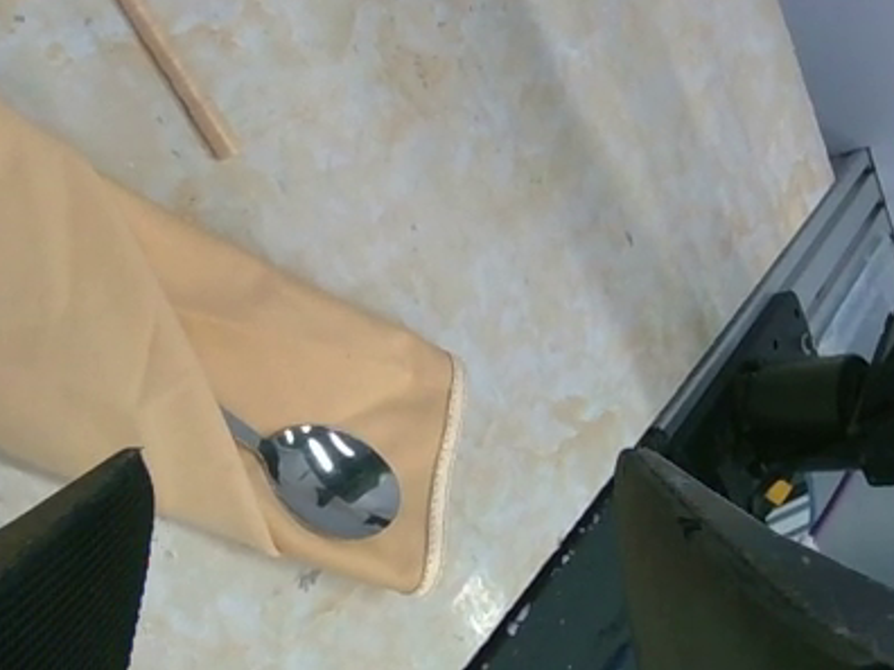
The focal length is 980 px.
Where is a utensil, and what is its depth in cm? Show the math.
Location: (330, 474)
Edge pixels: (278, 495), (342, 432)
Apparent size = √((342 − 278)² + (495 − 432)²) = 90 px
True size ≈ 3.0 cm
Distance from the camera = focal length × true size ÷ apparent size = 980 × 3.0 ÷ 90 = 32.7 cm
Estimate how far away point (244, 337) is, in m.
0.31
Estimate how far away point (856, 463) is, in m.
0.49
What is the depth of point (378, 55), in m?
0.39
